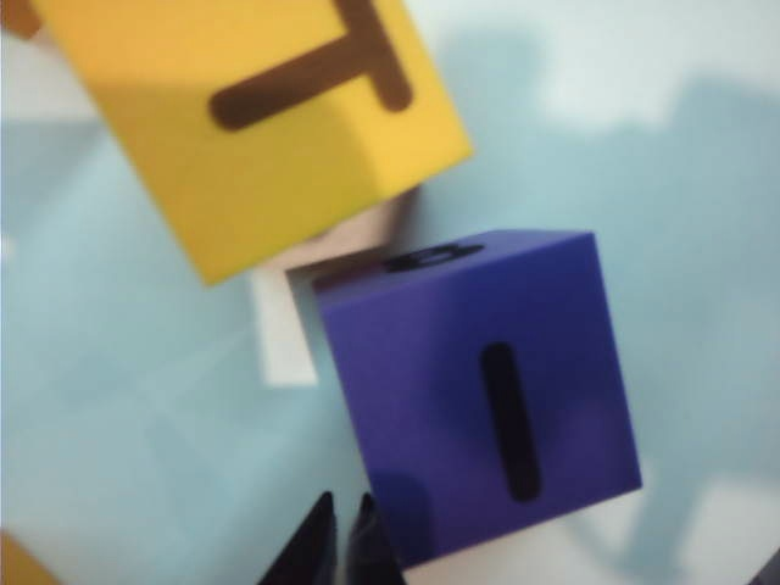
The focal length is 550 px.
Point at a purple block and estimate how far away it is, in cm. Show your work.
Position in the image: (472, 344)
Endpoints: (353, 425), (614, 350)
Size in pixels = sqrt((614 - 353)^2 + (425 - 350)^2) = 272 px
Real size: about 5.0 cm
Distance = focal length * real size / size in pixels = 550 * 5.0 / 272 = 10.1 cm
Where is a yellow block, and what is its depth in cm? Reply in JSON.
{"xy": [269, 118], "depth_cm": 8.7}
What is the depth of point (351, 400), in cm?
9.7
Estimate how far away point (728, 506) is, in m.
0.170
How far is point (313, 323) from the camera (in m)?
0.143
